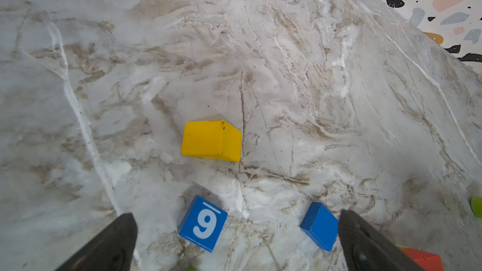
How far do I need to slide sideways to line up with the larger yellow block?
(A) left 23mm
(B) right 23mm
A

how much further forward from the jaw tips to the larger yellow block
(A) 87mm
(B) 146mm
A

